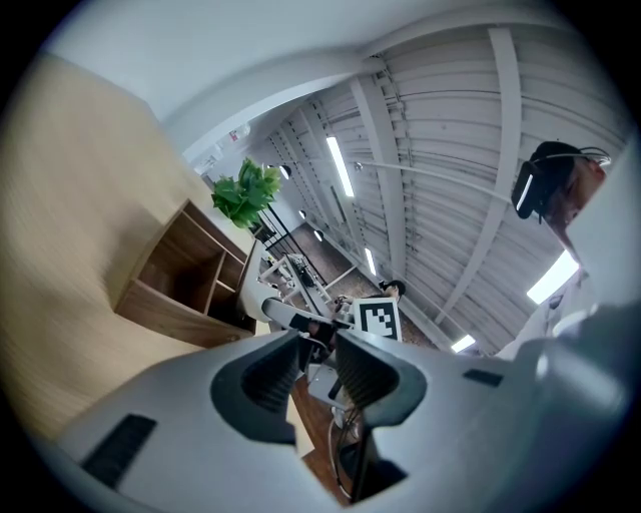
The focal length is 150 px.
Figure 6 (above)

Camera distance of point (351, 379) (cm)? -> 9 cm.
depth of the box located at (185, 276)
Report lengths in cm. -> 24 cm.
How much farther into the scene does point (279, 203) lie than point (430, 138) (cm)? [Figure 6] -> 279 cm.
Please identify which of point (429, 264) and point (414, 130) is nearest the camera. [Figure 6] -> Point (414, 130).
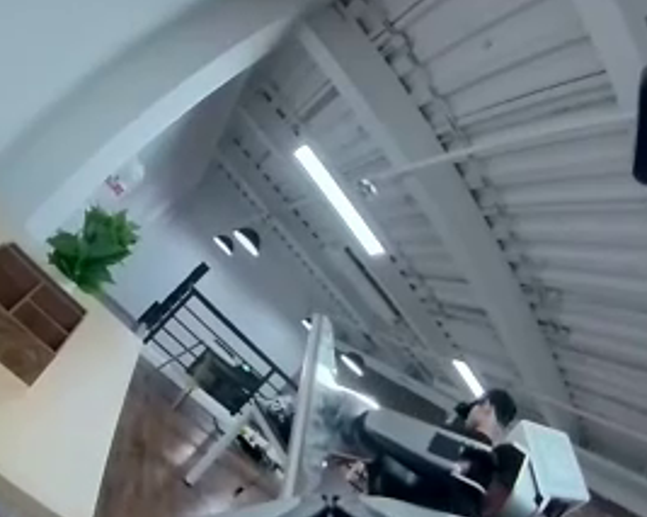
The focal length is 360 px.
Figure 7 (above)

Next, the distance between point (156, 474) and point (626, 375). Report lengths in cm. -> 405 cm.
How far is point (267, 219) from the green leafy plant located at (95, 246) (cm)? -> 391 cm.
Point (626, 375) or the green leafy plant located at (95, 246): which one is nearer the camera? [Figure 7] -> The green leafy plant located at (95, 246).
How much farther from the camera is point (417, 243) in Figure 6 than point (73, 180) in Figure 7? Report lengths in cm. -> 133 cm.
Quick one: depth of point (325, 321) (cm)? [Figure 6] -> 20 cm.
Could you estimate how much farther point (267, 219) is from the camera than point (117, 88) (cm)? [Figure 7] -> 312 cm.
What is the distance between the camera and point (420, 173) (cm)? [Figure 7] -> 272 cm.
